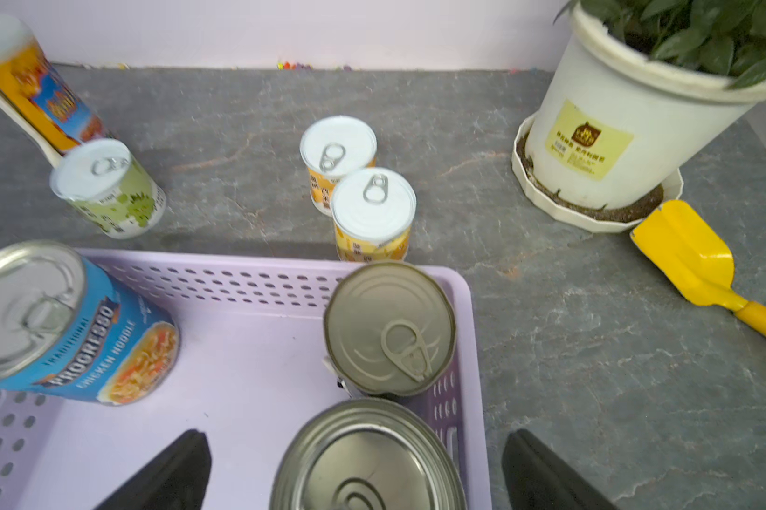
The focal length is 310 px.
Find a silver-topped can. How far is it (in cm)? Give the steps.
Position in the image: (367, 495)
Endpoints: (275, 478), (459, 478)
Span in the image = 459 - 275 = 184 px
Actual span ≈ 8.3 cm
Depth = focal length × actual span / span in the image = 310 × 8.3 / 184 = 14.0 cm
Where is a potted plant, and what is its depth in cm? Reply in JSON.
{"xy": [665, 66], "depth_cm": 20.6}
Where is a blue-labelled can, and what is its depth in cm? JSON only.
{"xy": [41, 327], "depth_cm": 18.2}
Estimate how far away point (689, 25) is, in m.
0.201
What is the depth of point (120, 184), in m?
0.302
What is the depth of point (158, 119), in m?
0.430
